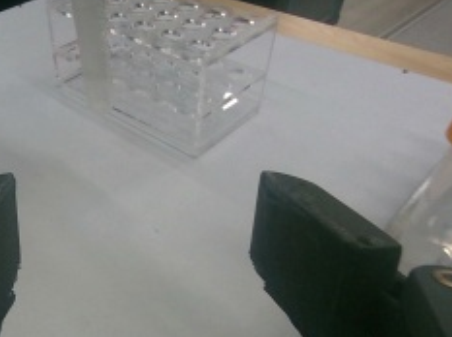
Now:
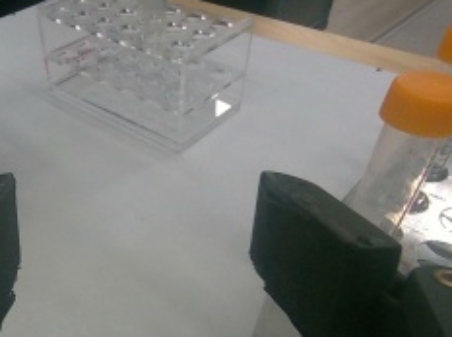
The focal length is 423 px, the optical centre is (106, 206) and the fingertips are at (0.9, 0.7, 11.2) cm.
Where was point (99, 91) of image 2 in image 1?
[111, 91]
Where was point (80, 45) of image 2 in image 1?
[91, 41]
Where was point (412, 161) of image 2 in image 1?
out of view
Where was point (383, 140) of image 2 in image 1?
[446, 164]
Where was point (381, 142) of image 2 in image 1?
[444, 166]
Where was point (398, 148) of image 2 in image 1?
out of view
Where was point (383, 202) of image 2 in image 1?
[436, 230]
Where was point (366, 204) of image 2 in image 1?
[416, 231]
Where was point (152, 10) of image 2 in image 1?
[167, 5]
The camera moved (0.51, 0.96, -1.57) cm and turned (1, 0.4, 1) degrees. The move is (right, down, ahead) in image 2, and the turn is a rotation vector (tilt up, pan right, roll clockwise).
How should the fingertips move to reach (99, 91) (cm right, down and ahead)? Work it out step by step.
Same point in image 1: (111, 91)
Lens distortion: small
Corrected for the turn = (111, 91) rotated by (-1, -0.4, -1) degrees = (106, 99)
Shift in y = 99 - 91 = 8 px, too small to triangulate
Estimated depth: about 36.0 cm
Right of the camera = (x - centre x) * depth / focal length = (99 - 106) * 36.0 / 423 = -0.6 cm
Down from the camera = (y - centre y) * depth / focal length = (91 - 206) * 36.0 / 423 = -9.8 cm
Offset = (right, down, depth) - fingertips = (-0.6, -9.8, 36.0) - (0.9, 0.7, 11.2) = (-1.5, -10.5, 24.8) cm
If I closed now, would that point be between the fingertips? no
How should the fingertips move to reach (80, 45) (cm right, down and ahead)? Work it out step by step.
Same point in image 1: (91, 41)
Lens distortion: small
Corrected for the turn = (91, 41) rotated by (-1, -0.4, -1) degrees = (85, 50)
Shift in x = 85 - 80 = 5 px, too small to triangulate
Estimated depth: about 33.5 cm
Right of the camera: about -2.0 cm
Down from the camera: about -12.9 cm
Offset = (right, down, depth) - fingertips = (-2.0, -12.9, 33.5) - (0.9, 0.7, 11.2) = (-2.9, -13.6, 22.3) cm
If I closed now, would that point be between the fingertips? no
